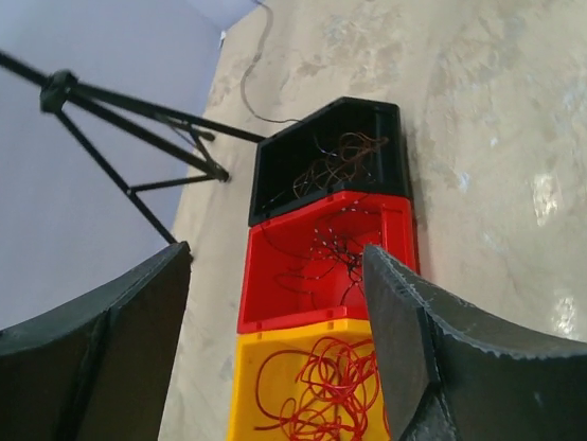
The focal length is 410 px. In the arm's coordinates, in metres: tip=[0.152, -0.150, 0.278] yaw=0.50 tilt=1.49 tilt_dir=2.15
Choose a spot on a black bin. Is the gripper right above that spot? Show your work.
Black bin: at (349, 146)
Where the gripper would land: (519, 372)
Gap right in the picture ≈ -0.111 m
Gap up in the picture ≈ 0.269 m
Picture right, in the arm's axes = (cos(yaw), sin(yaw)) = (cos(0.50), sin(0.50)) = (0.878, 0.479)
Picture up, in the arm's axes = (-sin(yaw), cos(yaw)) = (-0.479, 0.878)
Move = gap right × picture right + gap up × picture up = -0.111 × (0.878, 0.479) + 0.269 × (-0.479, 0.878) = (-0.226, 0.183) m
Goal = tip + move = (0.152, -0.150) + (-0.226, 0.183) = (-0.074, 0.033) m
Length of the move = √((-0.226)² + 0.183²) = 0.291 m
Lined up (within 0.02 m)? 0.291 ≥ 0.02, so no
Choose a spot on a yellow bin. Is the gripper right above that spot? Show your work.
Yellow bin: at (278, 385)
Where the gripper would land: (519, 372)
Gap right in the picture ≈ -0.222 m
Gap up in the picture ≈ 0.015 m, after correcting for the viewing angle (in raw pixels, the point is below the landing spot)
Picture right, in the arm's axes = (cos(yaw), sin(yaw)) = (cos(0.50), sin(0.50)) = (0.878, 0.479)
Picture up, in the arm's axes = (-sin(yaw), cos(yaw)) = (-0.479, 0.878)
Move = gap right × picture right + gap up × picture up = -0.222 × (0.878, 0.479) + 0.015 × (-0.479, 0.878) = (-0.202, -0.093) m
Goal = tip + move = (0.152, -0.150) + (-0.202, -0.093) = (-0.050, -0.243) m
Length of the move = √((-0.202)² + (-0.093)²) = 0.222 m
Lined up (within 0.02 m)? 0.222 ≥ 0.02, so no
